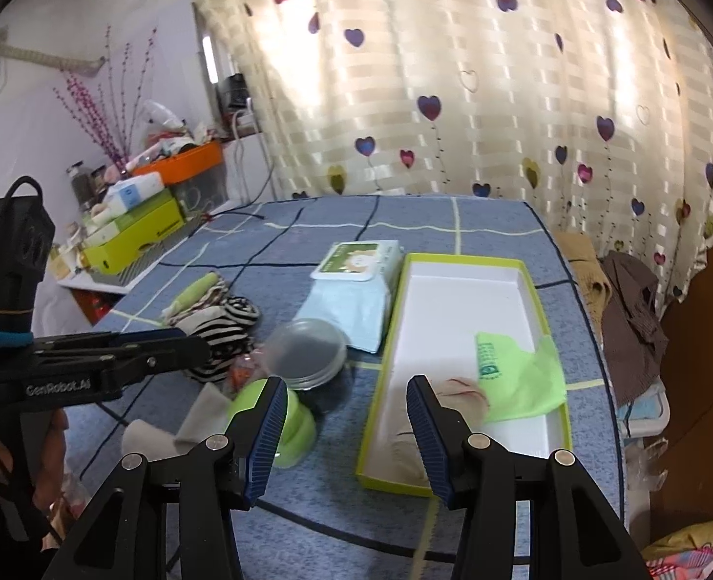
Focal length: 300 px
Please compare the surface at (417,308) and the blue checked cover seen at (273,237) and say which is nearer to the camera.
The surface at (417,308)
Is the separation between the surface at (593,259) and the camera under 100 cm? Yes or no?
Yes
How far off is the surface at (432,153) from whoever took this picture?
66.6 cm
Is the surface at (191,289) at a shallower depth than the surface at (509,176)? Yes or no?
Yes
Distance of the surface at (560,245) from the lens?
53.8 cm
Estimate depth: the surface at (565,379).
23.0 cm
